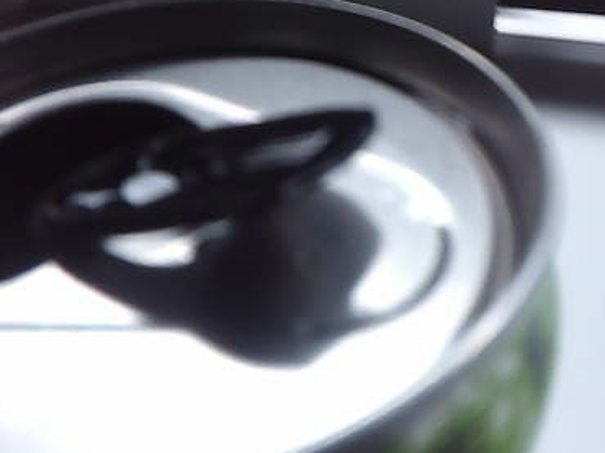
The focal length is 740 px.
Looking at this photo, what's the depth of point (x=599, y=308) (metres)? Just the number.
0.280

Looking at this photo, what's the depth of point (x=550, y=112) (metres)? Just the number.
0.413

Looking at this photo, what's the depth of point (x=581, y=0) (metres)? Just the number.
0.452

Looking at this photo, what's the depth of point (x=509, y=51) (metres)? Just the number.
0.482

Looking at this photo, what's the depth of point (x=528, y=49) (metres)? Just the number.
0.482

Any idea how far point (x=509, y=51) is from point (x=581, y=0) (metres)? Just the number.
0.055

